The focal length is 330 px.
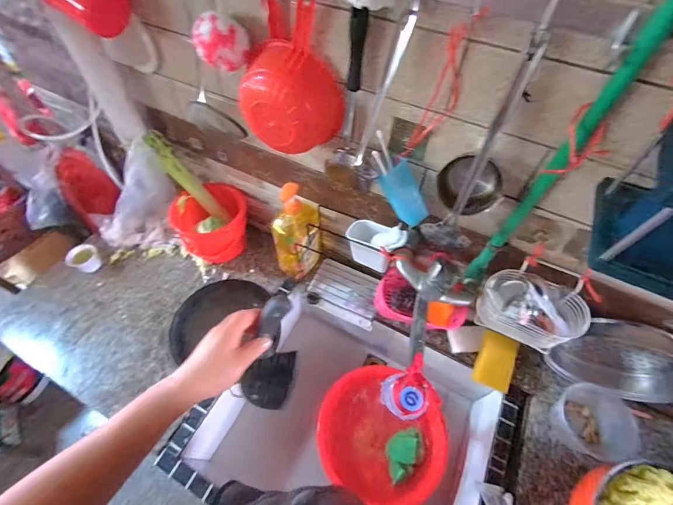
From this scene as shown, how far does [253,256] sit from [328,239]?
25.4 centimetres

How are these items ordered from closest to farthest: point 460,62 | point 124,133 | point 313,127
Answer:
point 460,62
point 313,127
point 124,133

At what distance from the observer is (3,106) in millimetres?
1225

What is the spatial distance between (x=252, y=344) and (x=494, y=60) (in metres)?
0.48

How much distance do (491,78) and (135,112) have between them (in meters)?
0.84

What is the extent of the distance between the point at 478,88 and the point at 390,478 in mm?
857

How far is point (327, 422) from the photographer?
2.714 feet

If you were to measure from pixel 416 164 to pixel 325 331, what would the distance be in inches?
24.50

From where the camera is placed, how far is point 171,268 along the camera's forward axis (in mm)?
954

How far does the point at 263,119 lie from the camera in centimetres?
55.3

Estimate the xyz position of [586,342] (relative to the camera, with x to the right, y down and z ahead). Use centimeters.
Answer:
(54.7, 19.7, 72.3)

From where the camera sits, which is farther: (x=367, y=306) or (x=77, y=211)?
(x=77, y=211)

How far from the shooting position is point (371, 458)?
0.82 metres

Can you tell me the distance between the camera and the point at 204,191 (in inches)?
37.09

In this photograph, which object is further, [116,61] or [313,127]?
[116,61]

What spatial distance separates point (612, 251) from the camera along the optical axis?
0.36 metres

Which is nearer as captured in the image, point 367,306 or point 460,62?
point 460,62

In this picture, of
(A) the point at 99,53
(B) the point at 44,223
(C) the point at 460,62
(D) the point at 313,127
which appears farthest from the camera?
(B) the point at 44,223

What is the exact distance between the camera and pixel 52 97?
3.376ft

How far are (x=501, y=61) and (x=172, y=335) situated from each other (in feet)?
2.82

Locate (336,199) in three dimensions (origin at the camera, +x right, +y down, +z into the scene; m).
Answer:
(0.000, -0.122, 0.762)

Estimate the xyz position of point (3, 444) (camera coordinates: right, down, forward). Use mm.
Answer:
(-1258, 724, 1242)

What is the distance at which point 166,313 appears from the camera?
86.5cm
